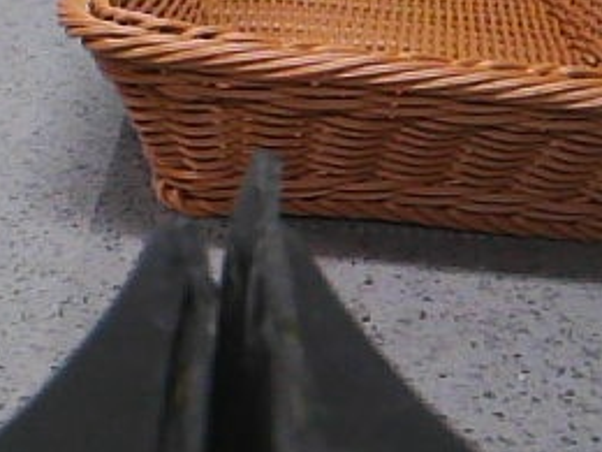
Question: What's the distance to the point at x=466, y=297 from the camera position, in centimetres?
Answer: about 33.4cm

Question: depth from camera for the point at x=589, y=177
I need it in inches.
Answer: about 13.3in

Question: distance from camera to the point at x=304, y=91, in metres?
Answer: about 0.310m

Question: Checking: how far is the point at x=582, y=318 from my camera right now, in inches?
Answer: about 13.0in

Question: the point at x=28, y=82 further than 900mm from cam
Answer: nope

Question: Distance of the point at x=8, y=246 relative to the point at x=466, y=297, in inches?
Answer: about 5.2in

